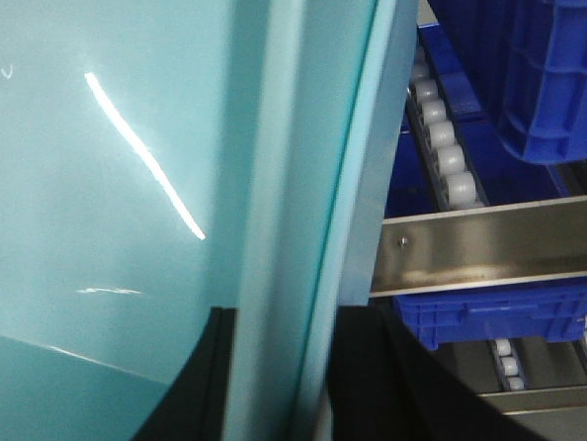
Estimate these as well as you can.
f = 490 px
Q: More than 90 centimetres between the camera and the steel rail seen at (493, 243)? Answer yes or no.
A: no
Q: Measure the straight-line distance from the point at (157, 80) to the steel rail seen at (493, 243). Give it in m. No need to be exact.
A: 0.31 metres
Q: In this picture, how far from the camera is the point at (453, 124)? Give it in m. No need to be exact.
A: 0.48 metres
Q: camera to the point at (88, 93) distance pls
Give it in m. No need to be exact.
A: 0.20 metres
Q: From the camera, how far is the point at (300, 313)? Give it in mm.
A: 91 millimetres
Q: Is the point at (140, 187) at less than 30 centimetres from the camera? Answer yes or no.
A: yes
